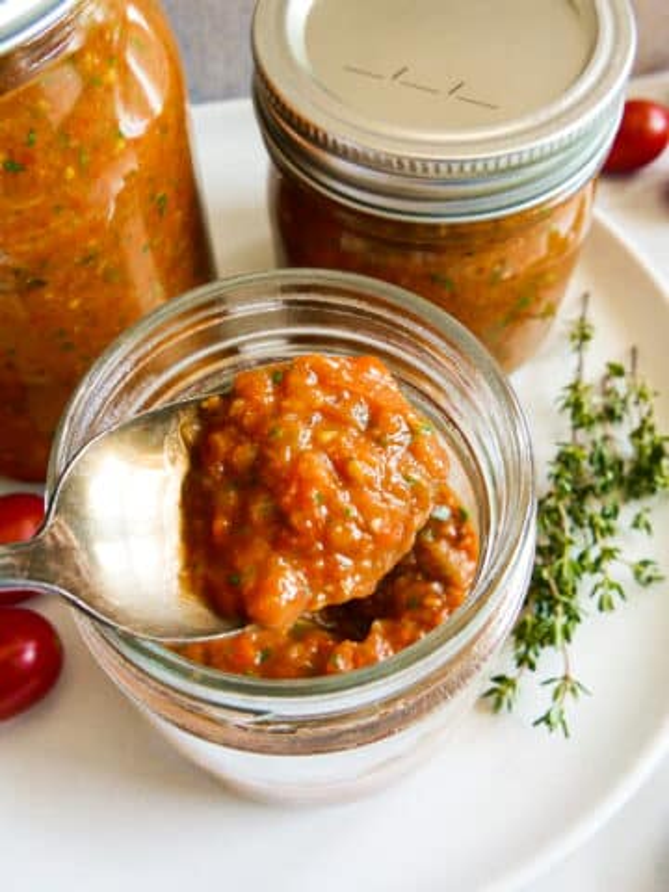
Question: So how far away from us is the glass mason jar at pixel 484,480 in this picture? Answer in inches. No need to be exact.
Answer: The glass mason jar at pixel 484,480 sits about 13 in away.

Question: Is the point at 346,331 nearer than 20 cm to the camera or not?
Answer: no

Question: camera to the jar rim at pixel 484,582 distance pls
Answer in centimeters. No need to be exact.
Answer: 30 cm, roughly.

